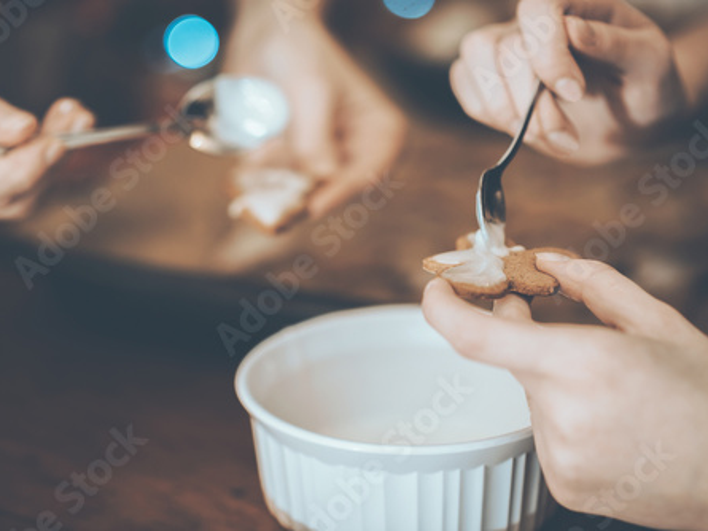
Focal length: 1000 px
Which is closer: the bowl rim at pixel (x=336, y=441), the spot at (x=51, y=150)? bowl rim at pixel (x=336, y=441)
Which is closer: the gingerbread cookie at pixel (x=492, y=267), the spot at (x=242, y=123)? gingerbread cookie at pixel (x=492, y=267)
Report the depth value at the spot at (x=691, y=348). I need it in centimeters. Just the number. 39.6
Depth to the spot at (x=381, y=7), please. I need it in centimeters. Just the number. 59.3
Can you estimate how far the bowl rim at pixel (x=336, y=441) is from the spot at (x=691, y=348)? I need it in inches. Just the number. 6.0
